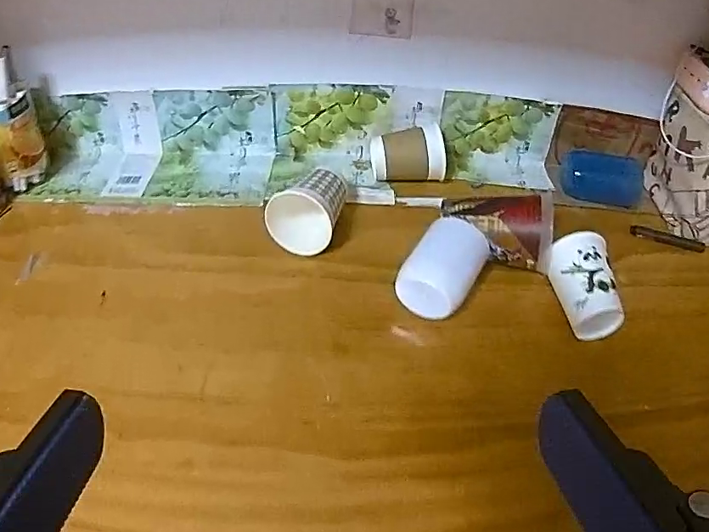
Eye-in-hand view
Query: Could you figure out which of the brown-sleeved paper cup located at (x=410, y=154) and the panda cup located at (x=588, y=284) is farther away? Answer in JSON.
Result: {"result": "brown-sleeved paper cup"}
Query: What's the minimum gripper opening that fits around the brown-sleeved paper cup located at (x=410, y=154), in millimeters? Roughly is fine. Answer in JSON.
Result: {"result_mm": 61}
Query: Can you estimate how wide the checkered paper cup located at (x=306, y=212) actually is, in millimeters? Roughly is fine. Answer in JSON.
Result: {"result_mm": 70}
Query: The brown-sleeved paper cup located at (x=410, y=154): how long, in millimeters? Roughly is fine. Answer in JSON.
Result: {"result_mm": 88}
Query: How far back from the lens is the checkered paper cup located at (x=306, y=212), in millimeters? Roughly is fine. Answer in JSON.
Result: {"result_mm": 507}
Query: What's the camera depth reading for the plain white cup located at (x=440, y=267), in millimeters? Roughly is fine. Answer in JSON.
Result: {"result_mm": 444}
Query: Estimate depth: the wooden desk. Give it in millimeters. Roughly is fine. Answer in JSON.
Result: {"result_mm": 374}
